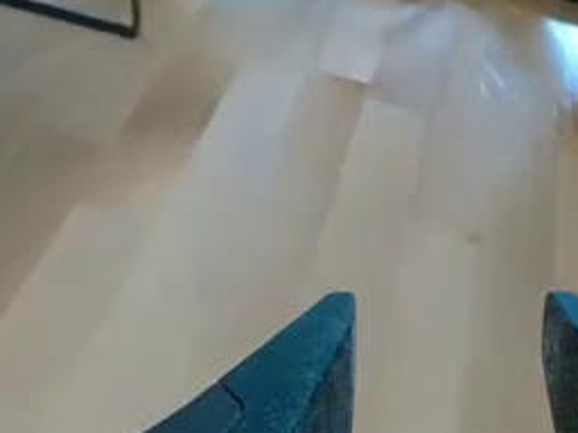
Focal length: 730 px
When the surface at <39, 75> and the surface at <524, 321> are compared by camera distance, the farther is the surface at <39, 75>.
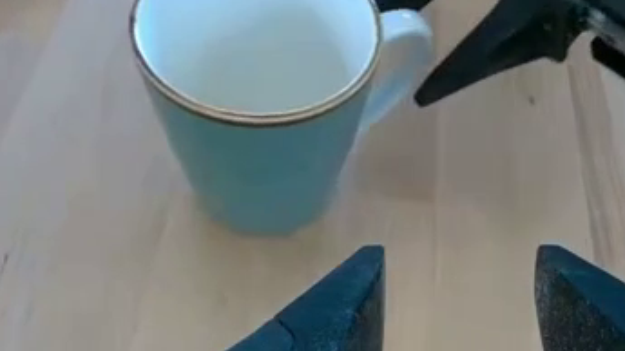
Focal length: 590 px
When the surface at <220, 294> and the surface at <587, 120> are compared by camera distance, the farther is the surface at <587, 120>.
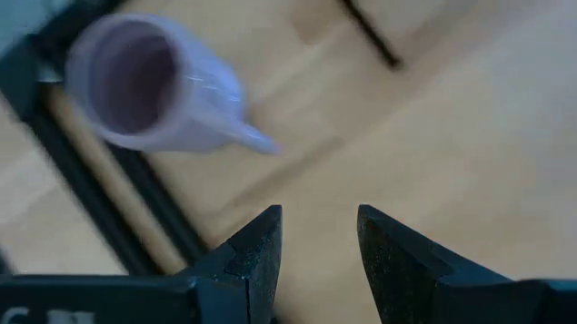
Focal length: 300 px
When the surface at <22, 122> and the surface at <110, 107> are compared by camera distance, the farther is the surface at <22, 122>.
